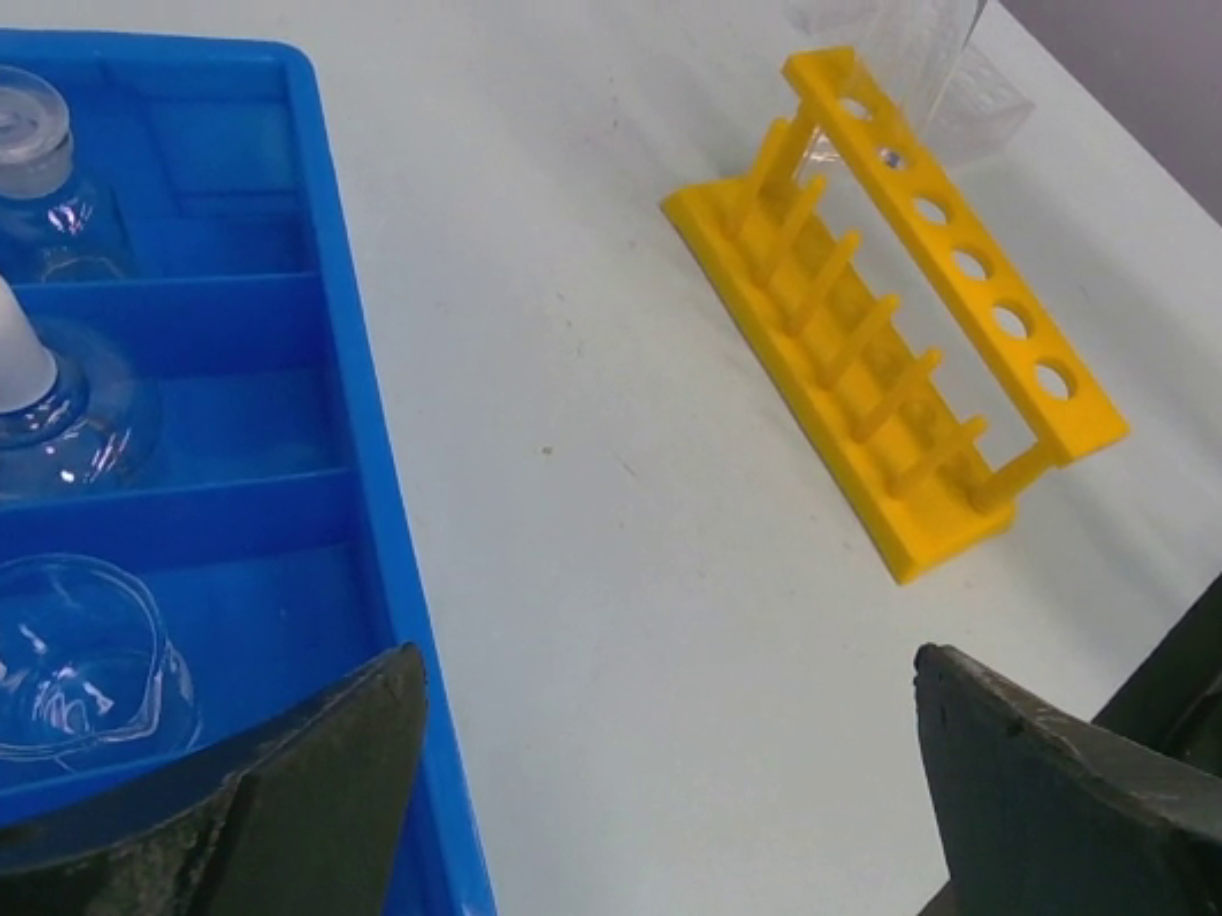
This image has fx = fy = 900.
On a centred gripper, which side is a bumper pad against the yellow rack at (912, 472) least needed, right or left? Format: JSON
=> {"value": "left"}
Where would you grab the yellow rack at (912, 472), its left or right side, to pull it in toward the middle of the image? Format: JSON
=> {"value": "left"}
